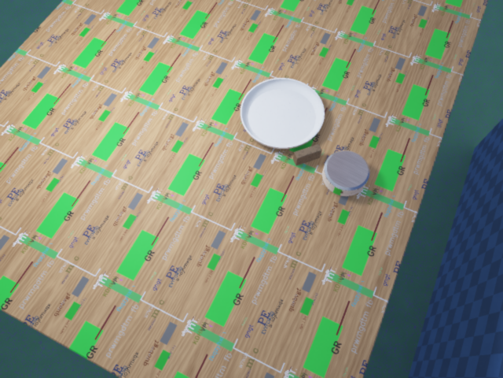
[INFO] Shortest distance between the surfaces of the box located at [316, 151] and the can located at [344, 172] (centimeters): 1.9
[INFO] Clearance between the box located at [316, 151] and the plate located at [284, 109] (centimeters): 1.5
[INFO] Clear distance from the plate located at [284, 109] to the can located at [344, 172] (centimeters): 5.4
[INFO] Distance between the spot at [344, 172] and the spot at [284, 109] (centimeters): 19.6
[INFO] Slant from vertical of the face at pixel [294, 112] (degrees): 90
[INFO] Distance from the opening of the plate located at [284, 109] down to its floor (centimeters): 1.7
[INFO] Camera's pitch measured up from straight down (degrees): 25
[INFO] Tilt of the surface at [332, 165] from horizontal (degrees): 0
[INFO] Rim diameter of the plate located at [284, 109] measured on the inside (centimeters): 16.7
